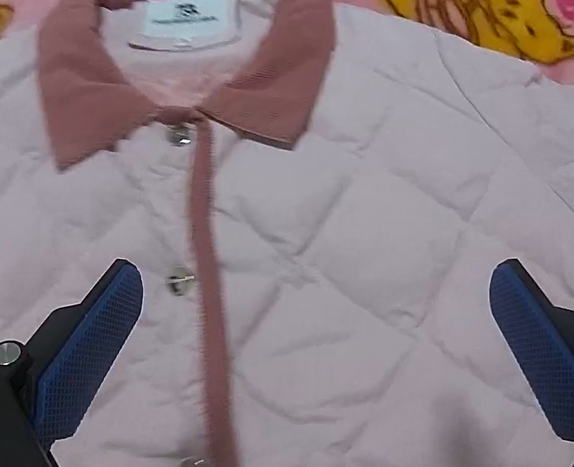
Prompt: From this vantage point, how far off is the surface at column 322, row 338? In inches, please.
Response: Approximately 8.2 inches

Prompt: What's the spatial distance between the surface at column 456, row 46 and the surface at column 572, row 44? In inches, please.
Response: Approximately 6.4 inches

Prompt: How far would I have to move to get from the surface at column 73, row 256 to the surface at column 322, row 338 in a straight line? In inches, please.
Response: Approximately 5.6 inches

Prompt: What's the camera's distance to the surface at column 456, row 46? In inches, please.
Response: Approximately 11.4 inches

